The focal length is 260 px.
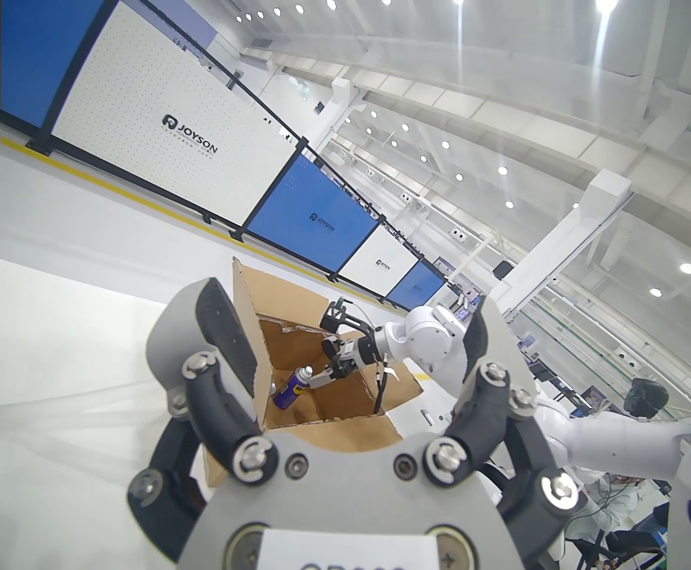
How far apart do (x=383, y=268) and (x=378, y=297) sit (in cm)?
71.0

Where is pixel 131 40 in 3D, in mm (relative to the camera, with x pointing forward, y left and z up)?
(1454, 1398, 1549)

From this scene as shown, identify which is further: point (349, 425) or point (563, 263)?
point (563, 263)

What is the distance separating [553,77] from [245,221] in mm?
9697

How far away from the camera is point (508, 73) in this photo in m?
7.54

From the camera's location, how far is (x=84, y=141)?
5.431 ft

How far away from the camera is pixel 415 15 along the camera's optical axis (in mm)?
7345

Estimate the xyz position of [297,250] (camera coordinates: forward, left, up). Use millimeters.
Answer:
(3214, 683, 433)

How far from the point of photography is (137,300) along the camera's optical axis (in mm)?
536

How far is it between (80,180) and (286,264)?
1.88 m

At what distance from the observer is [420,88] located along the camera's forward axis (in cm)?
921.2

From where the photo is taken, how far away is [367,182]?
10.15 m

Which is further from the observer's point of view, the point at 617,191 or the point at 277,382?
the point at 617,191

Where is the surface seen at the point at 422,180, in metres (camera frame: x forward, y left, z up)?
(10.249, -2.798, 4.213)

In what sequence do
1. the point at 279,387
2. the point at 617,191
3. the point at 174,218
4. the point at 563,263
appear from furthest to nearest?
the point at 563,263, the point at 617,191, the point at 174,218, the point at 279,387

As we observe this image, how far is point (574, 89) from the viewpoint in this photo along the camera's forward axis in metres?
6.56

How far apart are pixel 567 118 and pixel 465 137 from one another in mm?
3174

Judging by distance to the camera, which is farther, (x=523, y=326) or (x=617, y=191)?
(x=523, y=326)

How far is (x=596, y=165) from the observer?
6476 mm

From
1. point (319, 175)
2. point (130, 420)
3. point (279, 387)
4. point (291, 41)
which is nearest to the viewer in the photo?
point (130, 420)

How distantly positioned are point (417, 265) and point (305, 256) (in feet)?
7.54

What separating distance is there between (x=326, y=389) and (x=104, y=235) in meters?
1.69

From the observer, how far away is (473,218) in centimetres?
975.6
